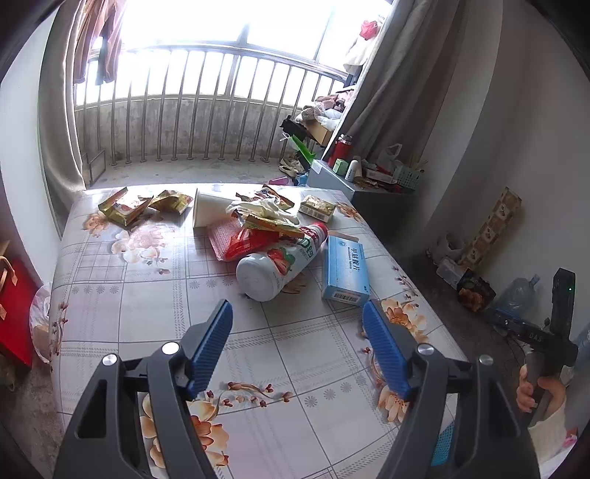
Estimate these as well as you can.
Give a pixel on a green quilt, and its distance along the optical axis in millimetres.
I can't find the green quilt in this picture.
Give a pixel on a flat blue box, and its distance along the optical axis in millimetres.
(345, 269), 358 millimeters
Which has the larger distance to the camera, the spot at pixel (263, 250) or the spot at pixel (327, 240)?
the spot at pixel (327, 240)
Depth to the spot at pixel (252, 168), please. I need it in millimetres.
approximately 1917 millimeters
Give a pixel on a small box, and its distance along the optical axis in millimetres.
(317, 206), 509 millimeters
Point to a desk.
(129, 313)
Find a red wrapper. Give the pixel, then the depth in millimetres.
(243, 240), 299 millimeters
